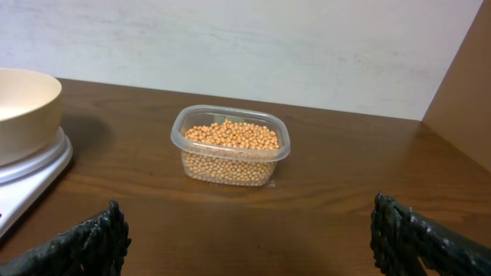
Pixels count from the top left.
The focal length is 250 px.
Q: The scale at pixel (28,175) — depth? Measure in mm. Number only.
A: 280
Q: Looking at the image, does the scale sit to the right of the end effector? True or false?
A: False
Q: how far is the bowl at pixel (29,88) away from the gripper tips
Measure in mm. Number only.
A: 387
